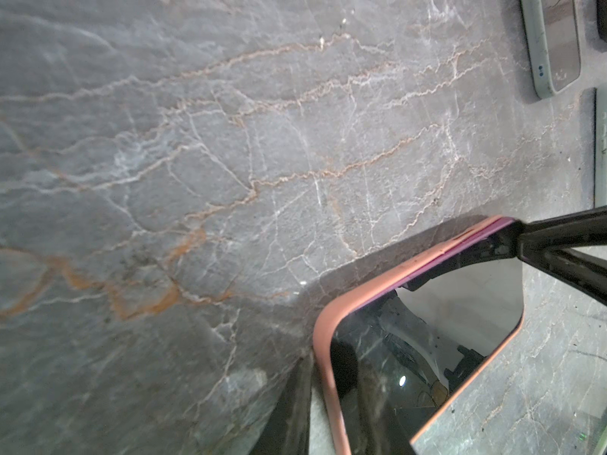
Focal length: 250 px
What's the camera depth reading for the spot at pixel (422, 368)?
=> ~0.116 m
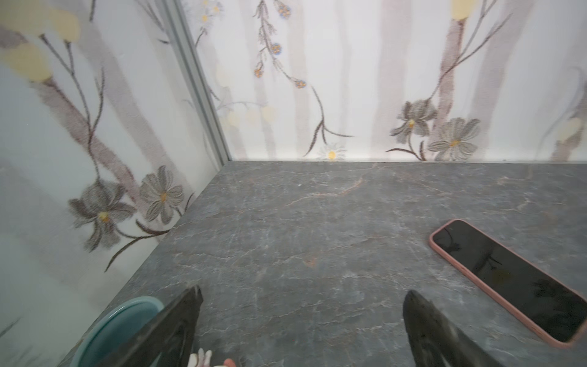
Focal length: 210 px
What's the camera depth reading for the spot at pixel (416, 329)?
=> ~0.077 m
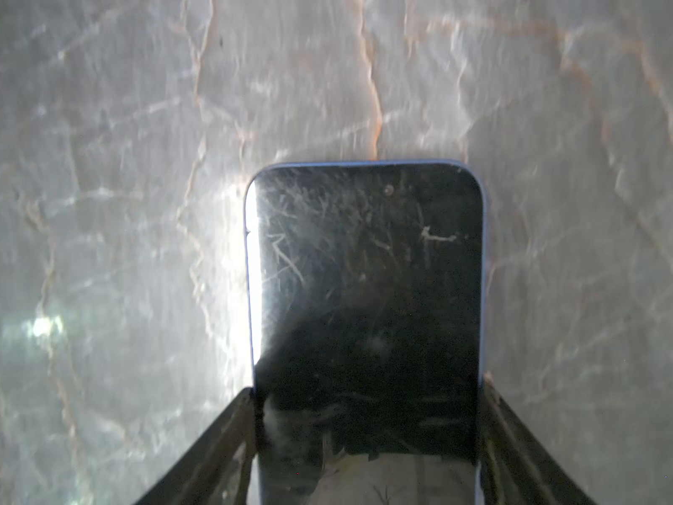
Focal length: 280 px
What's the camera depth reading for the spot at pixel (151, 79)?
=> ~0.098 m
